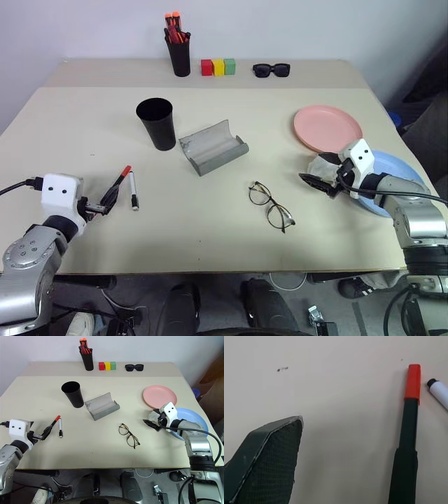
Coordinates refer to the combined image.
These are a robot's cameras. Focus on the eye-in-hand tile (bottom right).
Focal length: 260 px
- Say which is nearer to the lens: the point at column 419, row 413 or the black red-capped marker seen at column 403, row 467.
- the black red-capped marker seen at column 403, row 467
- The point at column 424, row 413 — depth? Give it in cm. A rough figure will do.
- 16 centimetres
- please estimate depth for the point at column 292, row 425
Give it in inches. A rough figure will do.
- 4 inches
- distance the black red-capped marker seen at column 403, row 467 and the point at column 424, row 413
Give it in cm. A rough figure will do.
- 4 centimetres
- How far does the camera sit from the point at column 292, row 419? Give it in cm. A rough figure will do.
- 10 centimetres
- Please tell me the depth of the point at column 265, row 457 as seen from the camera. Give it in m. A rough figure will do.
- 0.07 metres
